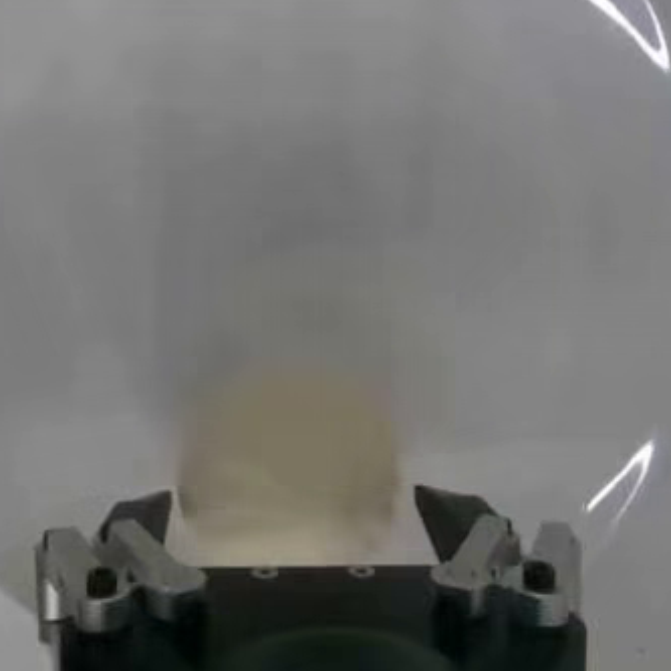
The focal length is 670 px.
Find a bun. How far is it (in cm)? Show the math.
Position in the image: (287, 444)
Edges: (180, 466), (399, 466)
Apparent size = 399 − 180 = 219 px
Physical size ≈ 8.4 cm
Distance from the camera = focal length × physical size / apparent size = 670 × 8.4 / 219 = 25.7 cm
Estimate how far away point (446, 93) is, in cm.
25.0
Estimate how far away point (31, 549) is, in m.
0.224
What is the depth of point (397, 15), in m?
0.243
